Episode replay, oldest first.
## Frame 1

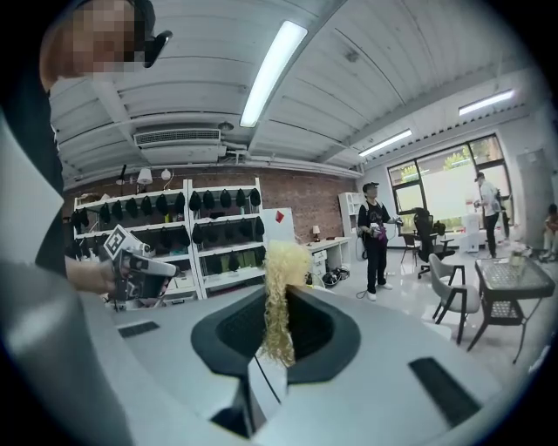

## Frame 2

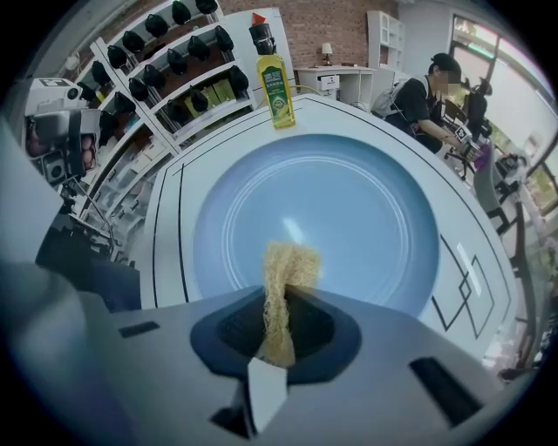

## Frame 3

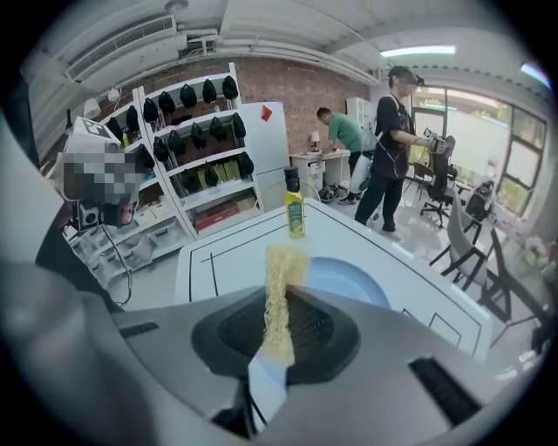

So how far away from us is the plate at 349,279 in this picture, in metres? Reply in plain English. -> The plate at 349,279 is at a depth of 0.25 metres.
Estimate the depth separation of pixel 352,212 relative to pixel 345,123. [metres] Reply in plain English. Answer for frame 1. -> With pixel 345,123 set to zero depth, pixel 352,212 sits at 1.47 metres.
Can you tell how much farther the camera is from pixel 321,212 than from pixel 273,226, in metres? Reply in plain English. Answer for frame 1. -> How much farther pixel 321,212 is than pixel 273,226 from the camera: 1.24 metres.
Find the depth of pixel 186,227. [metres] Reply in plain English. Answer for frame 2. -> Pixel 186,227 lies at roughly 0.19 metres from the camera.
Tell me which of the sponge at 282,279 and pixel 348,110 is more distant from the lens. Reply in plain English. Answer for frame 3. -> Measured from the camera, the farther of the sponge at 282,279 and pixel 348,110 is pixel 348,110.
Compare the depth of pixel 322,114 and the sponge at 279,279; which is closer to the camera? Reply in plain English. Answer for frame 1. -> Out of pixel 322,114 and the sponge at 279,279, closest to the camera is the sponge at 279,279.
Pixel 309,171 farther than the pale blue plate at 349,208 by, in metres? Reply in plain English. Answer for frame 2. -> Compared with the pale blue plate at 349,208, pixel 309,171 is farther from the lens by 0.03 metres.
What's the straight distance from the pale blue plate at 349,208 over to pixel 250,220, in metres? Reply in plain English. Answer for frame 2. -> Taking depth into account, the pale blue plate at 349,208 and pixel 250,220 are 0.12 metres apart.
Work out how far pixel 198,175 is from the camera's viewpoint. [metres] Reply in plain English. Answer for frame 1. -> The image puts pixel 198,175 at a depth of 2.14 metres.
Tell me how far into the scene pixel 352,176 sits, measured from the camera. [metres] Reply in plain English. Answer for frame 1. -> The estimated depth of pixel 352,176 from the camera is 3.74 metres.
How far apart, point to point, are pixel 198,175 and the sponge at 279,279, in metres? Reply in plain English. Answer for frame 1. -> A straight line from pixel 198,175 to the sponge at 279,279 would be 2.66 metres long.
